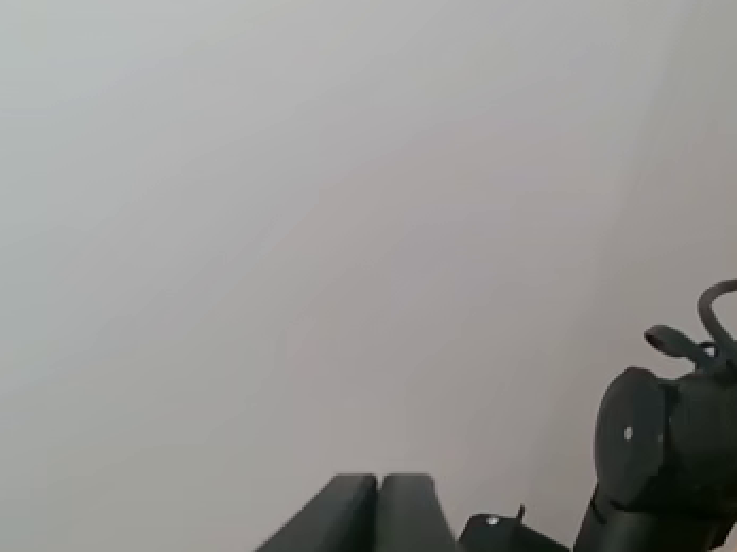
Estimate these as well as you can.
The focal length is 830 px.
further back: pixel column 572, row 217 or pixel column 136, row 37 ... pixel column 572, row 217
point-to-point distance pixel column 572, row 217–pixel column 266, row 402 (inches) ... 8.2
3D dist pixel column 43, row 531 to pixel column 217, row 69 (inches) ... 10.1
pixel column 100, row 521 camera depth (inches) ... 18.1
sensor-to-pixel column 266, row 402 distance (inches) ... 18.4
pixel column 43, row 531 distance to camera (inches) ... 17.8
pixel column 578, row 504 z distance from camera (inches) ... 21.4
